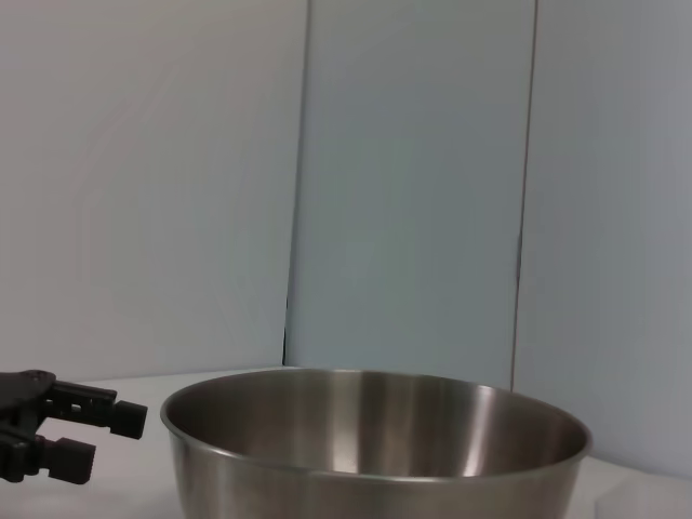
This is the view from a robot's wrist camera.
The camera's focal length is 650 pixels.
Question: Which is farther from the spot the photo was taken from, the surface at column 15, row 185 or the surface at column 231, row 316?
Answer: The surface at column 231, row 316

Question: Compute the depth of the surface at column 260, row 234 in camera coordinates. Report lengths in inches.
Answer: Around 36.7 inches

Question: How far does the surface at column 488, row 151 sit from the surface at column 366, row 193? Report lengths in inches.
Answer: Around 7.8 inches

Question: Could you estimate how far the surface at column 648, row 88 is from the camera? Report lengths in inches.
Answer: Around 23.0 inches

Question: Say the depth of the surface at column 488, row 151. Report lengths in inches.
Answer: Around 28.3 inches

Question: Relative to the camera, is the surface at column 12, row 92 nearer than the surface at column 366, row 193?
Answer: Yes

